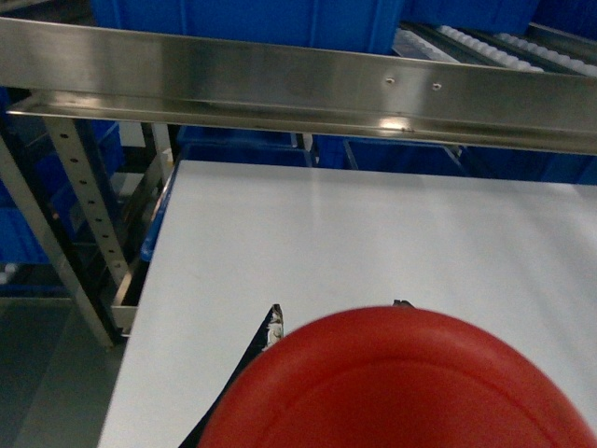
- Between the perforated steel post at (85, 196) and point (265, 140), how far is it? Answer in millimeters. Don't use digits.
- Five hundred three millimetres.
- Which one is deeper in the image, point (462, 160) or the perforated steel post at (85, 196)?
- Point (462, 160).
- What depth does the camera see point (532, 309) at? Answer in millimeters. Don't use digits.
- Four hundred thirty millimetres.
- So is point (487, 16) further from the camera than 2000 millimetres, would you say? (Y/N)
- N.
